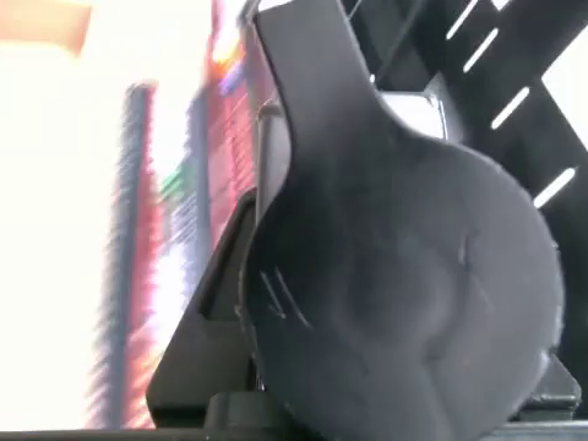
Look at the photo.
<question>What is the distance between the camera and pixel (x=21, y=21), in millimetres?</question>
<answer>Somewhere near 786mm.</answer>
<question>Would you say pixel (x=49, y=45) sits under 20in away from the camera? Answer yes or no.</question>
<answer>no</answer>
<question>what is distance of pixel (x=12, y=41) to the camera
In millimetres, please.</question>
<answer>Depth: 815mm.</answer>
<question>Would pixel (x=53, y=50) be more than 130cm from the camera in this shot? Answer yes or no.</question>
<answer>no</answer>
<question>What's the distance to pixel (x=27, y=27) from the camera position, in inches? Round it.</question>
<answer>Close to 31in.</answer>
